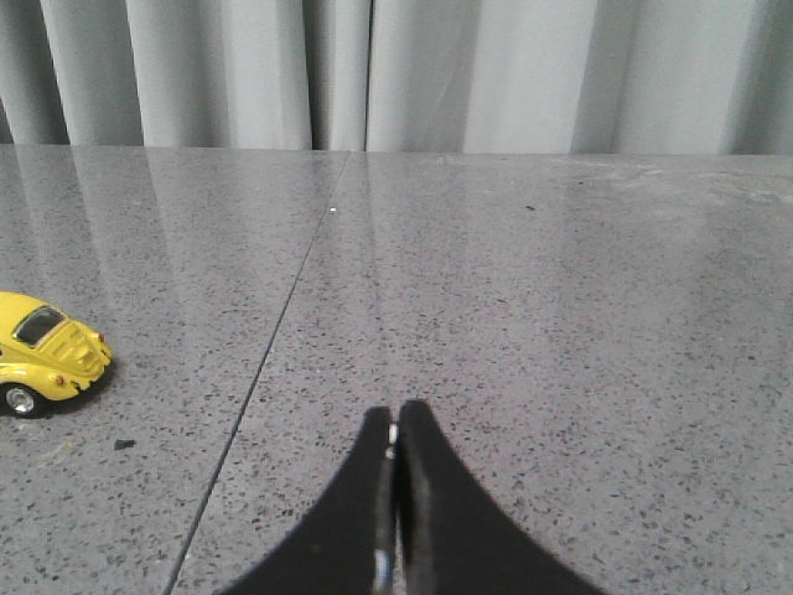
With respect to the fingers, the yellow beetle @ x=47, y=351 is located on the left.
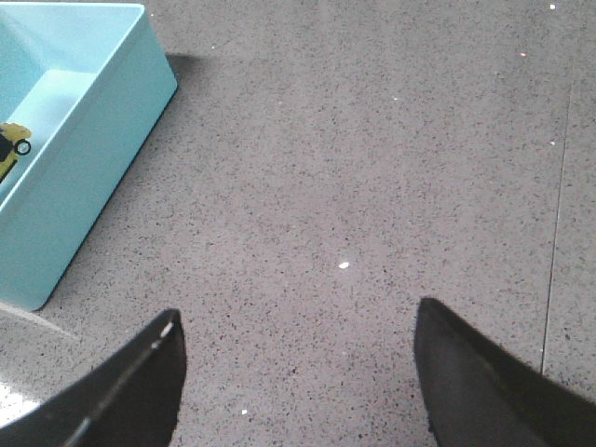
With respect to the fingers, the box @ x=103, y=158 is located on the left.
